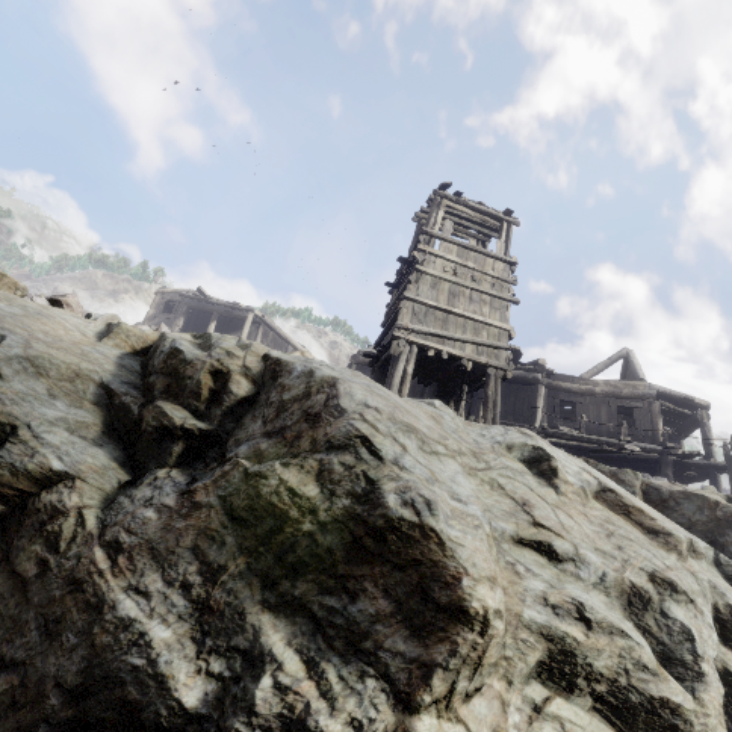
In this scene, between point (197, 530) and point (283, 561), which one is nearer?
point (283, 561)

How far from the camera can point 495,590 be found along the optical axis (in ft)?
11.5

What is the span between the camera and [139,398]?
6.16 metres

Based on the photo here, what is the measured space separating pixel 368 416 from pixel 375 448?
0.38 m

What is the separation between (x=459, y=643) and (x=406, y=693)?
0.46 meters

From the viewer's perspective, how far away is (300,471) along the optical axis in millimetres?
4109

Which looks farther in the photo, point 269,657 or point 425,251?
point 425,251

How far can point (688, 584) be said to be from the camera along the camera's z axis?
5362 millimetres

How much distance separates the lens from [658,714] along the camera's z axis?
4301mm

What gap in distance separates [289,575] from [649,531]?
4694 mm

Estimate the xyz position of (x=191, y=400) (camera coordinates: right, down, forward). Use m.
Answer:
(-1.91, 0.36, 5.62)

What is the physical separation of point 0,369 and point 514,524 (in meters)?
5.63

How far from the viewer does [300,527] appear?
3.91 meters

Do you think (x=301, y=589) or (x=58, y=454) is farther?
(x=58, y=454)

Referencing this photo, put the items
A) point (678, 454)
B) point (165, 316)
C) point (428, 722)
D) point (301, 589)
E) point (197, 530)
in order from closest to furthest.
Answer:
point (428, 722), point (301, 589), point (197, 530), point (678, 454), point (165, 316)

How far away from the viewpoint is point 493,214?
1596 centimetres

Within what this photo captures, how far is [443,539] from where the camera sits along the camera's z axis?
11.6 ft

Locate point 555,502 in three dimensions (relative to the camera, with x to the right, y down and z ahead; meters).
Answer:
(2.30, 1.63, 5.77)

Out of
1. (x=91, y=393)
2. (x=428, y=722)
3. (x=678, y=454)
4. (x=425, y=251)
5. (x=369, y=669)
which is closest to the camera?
(x=428, y=722)

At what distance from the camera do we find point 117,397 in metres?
6.06

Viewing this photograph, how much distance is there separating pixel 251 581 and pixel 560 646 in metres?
2.66

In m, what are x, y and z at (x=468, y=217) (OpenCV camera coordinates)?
(3.77, -5.45, 17.02)

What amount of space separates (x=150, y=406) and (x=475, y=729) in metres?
4.32
